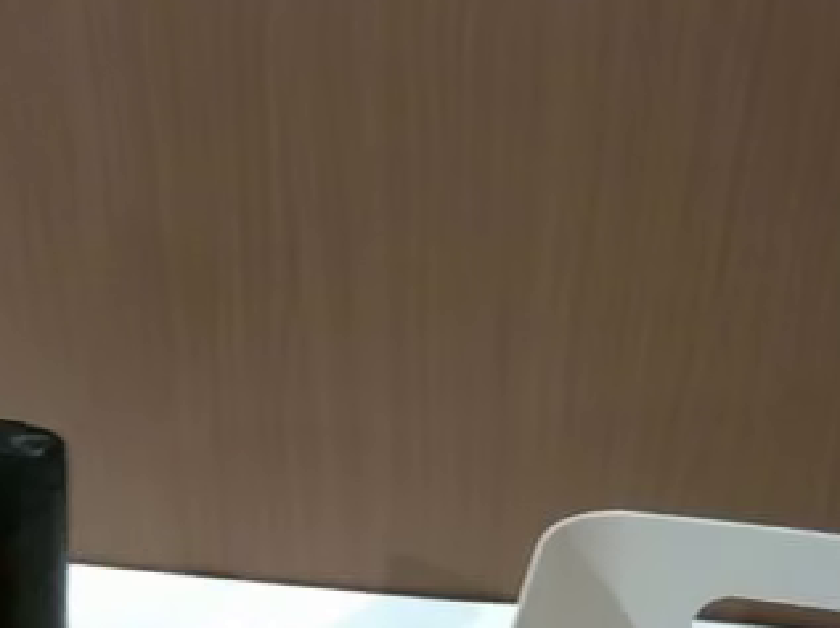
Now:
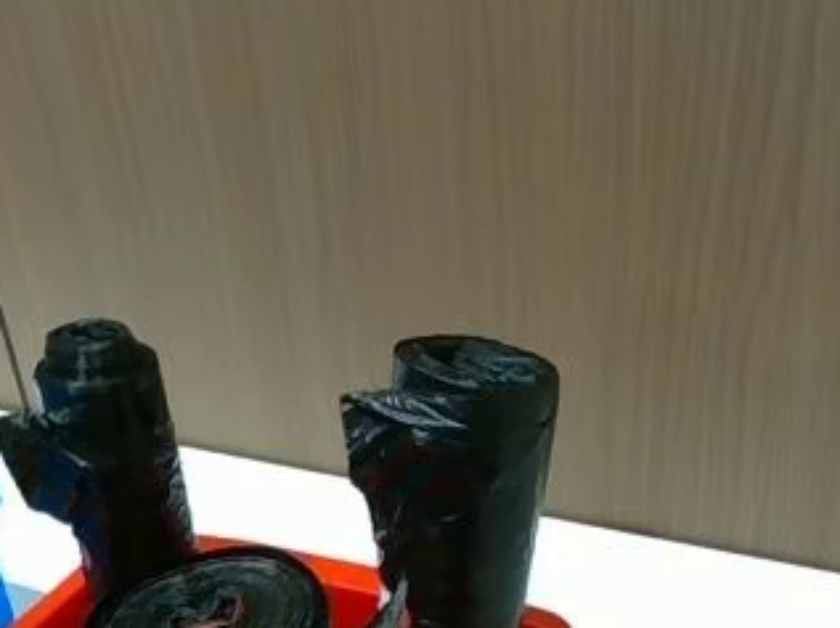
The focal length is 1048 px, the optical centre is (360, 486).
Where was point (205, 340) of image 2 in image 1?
out of view
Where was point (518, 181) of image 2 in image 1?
[76, 280]
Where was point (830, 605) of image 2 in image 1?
[366, 620]
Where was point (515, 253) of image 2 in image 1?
[81, 341]
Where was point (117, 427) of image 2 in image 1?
out of view
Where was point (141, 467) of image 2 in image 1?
out of view
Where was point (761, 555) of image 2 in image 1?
[316, 585]
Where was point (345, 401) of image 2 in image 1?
out of view
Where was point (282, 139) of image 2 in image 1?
out of view
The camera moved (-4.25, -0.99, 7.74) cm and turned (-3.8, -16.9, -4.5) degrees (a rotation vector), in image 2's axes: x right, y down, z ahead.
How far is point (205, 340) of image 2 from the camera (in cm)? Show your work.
Match in image 1: out of view, so can't triangulate
Depth ≈ 56.6 cm
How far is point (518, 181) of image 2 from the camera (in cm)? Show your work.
Match in image 1: (76, 280)
Lens distortion: small
Without the rotation = (76, 280) rotated by (3.8, 16.9, 4.5) degrees = (409, 205)
Parallax in x = 409 - 518 = -109 px
Pixels from centre = 409 - 360 = 49 px
Depth = (focal length · move right - pixels from centre · move ahead) / parallax = (1048 · (-4.25) - 49 · 7.74) / (-109) = (-4454 - 379.26) / (-109) = -4833.26 / (-109) = 44.3 cm
